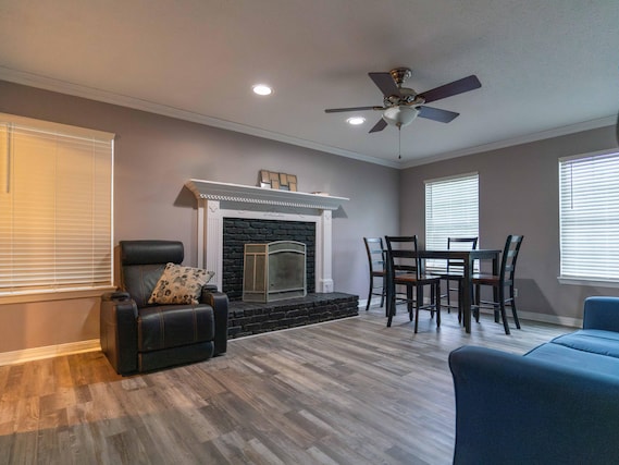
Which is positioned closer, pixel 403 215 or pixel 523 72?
pixel 523 72

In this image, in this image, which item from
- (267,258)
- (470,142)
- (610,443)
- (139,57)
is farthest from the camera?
(470,142)

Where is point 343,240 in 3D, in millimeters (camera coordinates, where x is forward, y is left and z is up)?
(5389, -526, -119)

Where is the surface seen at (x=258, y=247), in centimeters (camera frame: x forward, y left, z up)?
(415, 60, -18)

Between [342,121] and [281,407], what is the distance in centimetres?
310

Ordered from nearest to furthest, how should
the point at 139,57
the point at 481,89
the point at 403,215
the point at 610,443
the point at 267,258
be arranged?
the point at 610,443 < the point at 139,57 < the point at 481,89 < the point at 267,258 < the point at 403,215

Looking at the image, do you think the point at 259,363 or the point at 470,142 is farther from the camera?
the point at 470,142

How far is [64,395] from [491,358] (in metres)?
2.61

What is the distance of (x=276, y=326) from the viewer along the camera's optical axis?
391cm

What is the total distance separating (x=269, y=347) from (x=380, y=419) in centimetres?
155

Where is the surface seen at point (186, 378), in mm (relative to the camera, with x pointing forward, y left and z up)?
(2608, 914, -1086)

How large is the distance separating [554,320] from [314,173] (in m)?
3.63

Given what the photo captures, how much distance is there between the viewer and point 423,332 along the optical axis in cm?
381

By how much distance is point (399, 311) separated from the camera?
5016 millimetres

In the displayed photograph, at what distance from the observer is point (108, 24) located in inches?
91.2

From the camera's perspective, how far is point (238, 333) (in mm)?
3626

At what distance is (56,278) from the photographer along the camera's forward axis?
317cm

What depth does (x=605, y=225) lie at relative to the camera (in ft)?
13.1

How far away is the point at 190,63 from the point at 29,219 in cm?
194

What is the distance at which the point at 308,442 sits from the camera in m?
1.77

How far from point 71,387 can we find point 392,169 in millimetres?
5312

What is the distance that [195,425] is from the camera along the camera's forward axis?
1.95 metres

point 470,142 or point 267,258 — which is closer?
point 267,258
